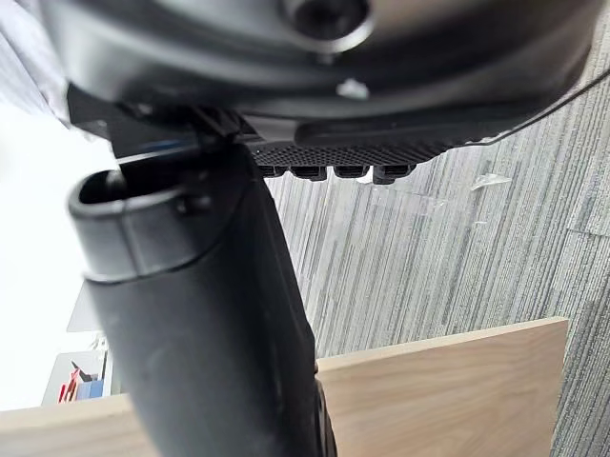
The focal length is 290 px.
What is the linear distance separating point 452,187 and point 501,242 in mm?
203

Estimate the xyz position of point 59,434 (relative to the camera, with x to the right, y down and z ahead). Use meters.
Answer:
(-0.129, 0.104, 0.144)

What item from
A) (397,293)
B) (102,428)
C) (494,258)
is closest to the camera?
(102,428)

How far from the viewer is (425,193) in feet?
2.897

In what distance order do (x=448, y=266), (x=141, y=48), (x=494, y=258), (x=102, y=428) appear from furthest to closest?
(x=448, y=266) > (x=494, y=258) > (x=102, y=428) > (x=141, y=48)

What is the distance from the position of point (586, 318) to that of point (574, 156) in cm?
31.9

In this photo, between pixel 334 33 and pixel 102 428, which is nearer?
pixel 334 33

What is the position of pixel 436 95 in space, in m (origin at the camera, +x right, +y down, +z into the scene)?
(0.022, -0.024, 0.050)

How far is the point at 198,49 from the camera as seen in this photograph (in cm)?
4.0

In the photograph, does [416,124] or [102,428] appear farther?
[102,428]

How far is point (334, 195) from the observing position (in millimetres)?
1304

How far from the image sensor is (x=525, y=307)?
2.088 feet

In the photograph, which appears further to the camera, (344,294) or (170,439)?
(344,294)

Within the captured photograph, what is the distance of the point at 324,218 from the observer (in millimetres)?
1353

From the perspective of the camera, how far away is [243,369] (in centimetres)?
4.9

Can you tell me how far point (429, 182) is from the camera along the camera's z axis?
87.5 cm

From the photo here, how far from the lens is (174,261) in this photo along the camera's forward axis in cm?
4.3

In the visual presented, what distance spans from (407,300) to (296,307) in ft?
3.018

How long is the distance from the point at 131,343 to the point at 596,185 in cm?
76.7

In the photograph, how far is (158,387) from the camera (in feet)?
0.159

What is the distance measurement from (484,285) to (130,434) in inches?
30.33

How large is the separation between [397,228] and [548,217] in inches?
16.46

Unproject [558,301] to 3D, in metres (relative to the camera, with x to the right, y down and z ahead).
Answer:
(0.507, 0.140, 0.589)
